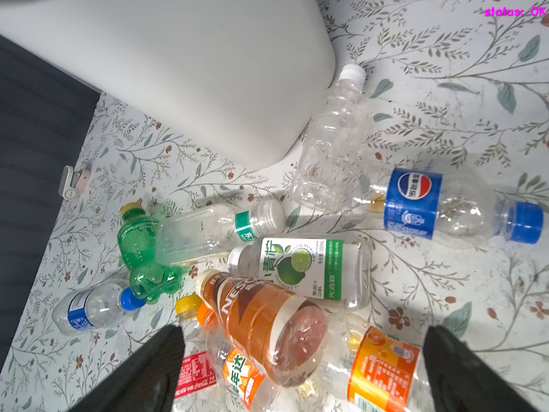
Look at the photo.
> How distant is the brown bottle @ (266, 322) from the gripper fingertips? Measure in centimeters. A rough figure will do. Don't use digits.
Eleven centimetres.
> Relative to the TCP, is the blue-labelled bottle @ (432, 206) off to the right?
Yep.
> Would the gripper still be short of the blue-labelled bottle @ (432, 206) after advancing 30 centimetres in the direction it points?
Nope.
